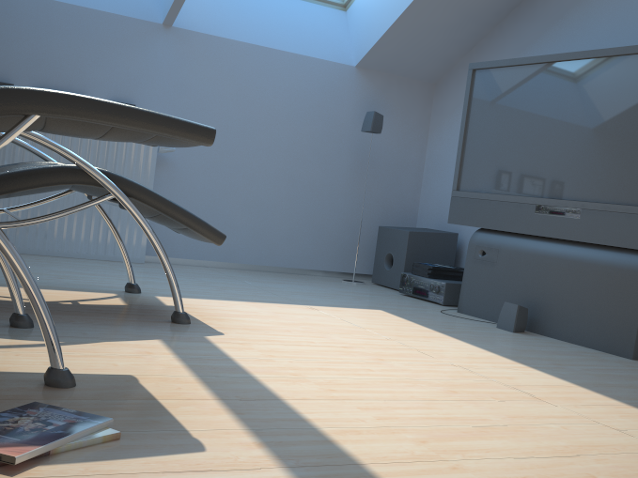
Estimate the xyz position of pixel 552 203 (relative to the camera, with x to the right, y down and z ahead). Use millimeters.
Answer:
(1195, -183, 4237)

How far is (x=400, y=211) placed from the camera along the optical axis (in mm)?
6170

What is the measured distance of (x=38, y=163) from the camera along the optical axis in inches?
137

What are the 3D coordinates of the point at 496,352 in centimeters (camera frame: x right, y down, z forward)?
(74, 47, 342)

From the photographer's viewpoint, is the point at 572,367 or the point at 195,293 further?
the point at 195,293

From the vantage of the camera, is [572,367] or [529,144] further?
[529,144]

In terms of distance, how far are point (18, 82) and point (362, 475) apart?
4.02 metres

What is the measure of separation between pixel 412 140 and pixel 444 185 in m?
0.45

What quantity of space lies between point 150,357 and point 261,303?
1544mm

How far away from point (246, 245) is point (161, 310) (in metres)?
2.23

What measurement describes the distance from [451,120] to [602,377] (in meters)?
3.14

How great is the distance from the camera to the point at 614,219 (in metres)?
3.89

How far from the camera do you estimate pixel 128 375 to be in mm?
2252

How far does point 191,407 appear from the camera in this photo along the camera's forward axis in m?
2.01

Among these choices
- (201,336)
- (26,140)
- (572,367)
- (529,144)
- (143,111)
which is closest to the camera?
(143,111)

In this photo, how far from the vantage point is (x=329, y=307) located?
4219mm

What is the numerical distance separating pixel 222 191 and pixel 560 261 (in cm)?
237

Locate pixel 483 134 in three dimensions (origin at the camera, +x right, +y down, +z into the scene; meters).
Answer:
(0.94, -0.60, 4.75)

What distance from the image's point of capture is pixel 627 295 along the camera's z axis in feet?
12.3

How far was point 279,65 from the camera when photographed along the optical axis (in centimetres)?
564

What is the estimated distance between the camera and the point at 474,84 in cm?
485

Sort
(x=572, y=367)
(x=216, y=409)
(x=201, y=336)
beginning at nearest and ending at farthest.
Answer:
(x=216, y=409)
(x=201, y=336)
(x=572, y=367)

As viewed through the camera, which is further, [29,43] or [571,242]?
[29,43]
